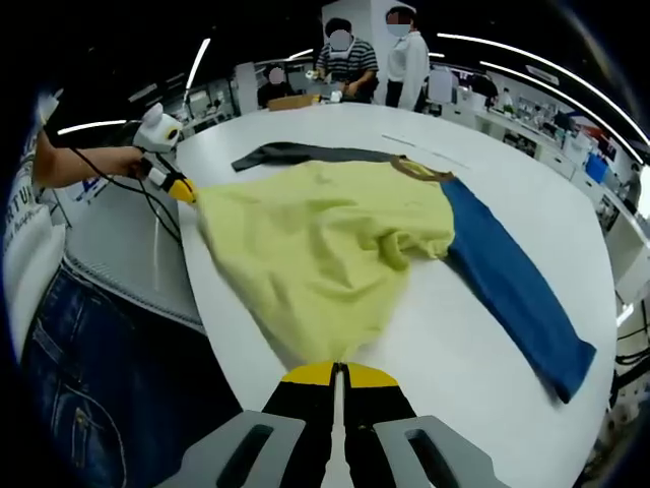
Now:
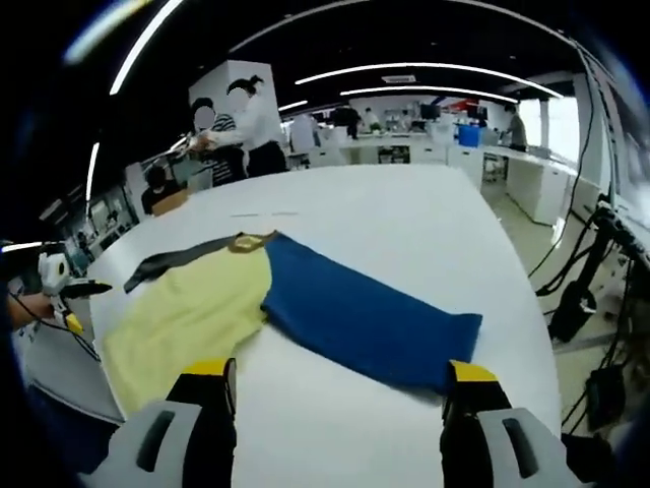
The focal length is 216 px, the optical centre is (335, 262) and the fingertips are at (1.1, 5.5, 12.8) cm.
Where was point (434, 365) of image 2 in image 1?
[565, 372]
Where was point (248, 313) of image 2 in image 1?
[421, 241]
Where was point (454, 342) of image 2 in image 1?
[578, 362]
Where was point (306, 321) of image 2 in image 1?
[490, 279]
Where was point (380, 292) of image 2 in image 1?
[542, 285]
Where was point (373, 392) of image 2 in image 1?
[524, 371]
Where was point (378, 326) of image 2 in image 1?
[540, 316]
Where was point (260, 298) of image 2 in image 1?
[441, 234]
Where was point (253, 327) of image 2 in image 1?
[424, 256]
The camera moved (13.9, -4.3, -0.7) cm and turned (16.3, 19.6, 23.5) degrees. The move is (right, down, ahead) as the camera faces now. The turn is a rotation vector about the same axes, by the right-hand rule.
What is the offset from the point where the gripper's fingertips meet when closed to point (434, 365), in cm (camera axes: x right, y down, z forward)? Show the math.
Match in image 1: (565, 372)
Lens distortion: too large to triangulate
Estimated depth ≈ 16.5 cm
Right of the camera ≈ 8.9 cm
Down from the camera ≈ 9.4 cm
Offset = (right, down, depth) - fingertips = (8.9, 9.4, 16.5) - (1.1, 5.5, 12.8) = (7.8, 3.9, 3.7) cm
If I closed now, would that point be between the fingertips? no
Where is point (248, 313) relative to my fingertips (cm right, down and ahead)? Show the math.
Match in image 1: (421, 241)
Lens distortion: too large to triangulate
Estimated depth ≈ 25.9 cm
Right of the camera ≈ -11.4 cm
Down from the camera ≈ 6.7 cm
Offset = (right, down, depth) - fingertips = (-11.4, 6.7, 25.9) - (1.1, 5.5, 12.8) = (-12.5, 1.2, 13.1) cm
If I closed now, would that point be between the fingertips? no
